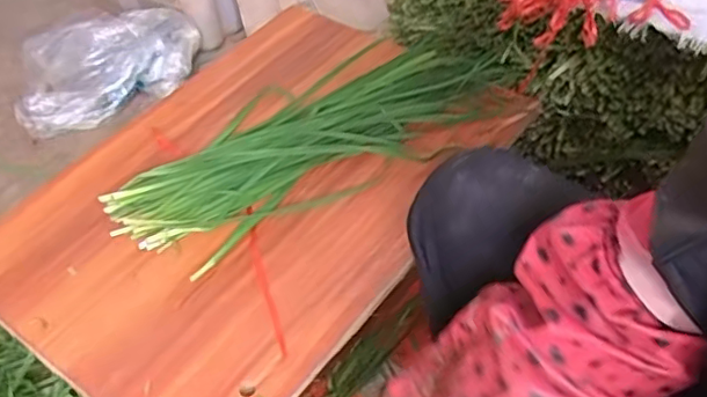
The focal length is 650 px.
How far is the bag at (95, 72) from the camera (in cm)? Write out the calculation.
Endpoints: (25, 86), (200, 46)
Real size ~ 34.2 cm
Size in the image = sqrt((200 - 25)**2 + (86 - 46)**2) = 180 px
Depth = focal length * real size / size in the image = 650 * 34.2 / 180 = 123.5 cm
